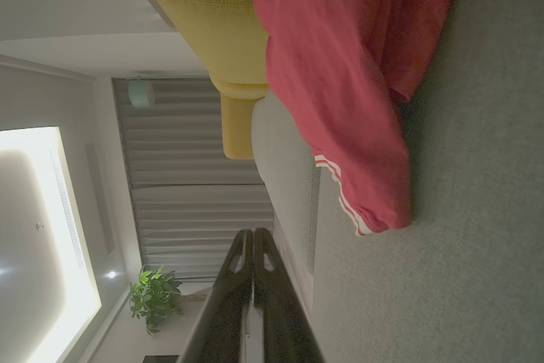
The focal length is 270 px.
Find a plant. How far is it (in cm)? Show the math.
Location: (154, 294)
Edges: (131, 314), (175, 280)
Apparent size = √((175 - 131)² + (314 - 280)²) = 56 px
Real size ≈ 72.3 cm
Depth = focal length × real size / apparent size = 270 × 72.3 / 56 = 348.6 cm
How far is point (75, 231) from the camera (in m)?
3.038
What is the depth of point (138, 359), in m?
3.105
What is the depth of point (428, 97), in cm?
16.8
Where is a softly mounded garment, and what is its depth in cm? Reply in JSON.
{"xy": [352, 40], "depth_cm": 15.0}
